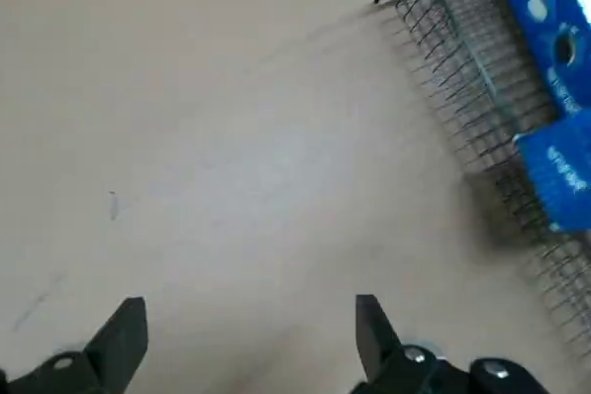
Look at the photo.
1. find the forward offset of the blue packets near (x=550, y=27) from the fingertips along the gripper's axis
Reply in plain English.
The gripper's remaining advance to be level with the blue packets near (x=550, y=27) is 16.8 centimeters.
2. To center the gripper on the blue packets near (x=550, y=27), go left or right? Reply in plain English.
To line up with the blue packets near (x=550, y=27), the gripper must shift right.
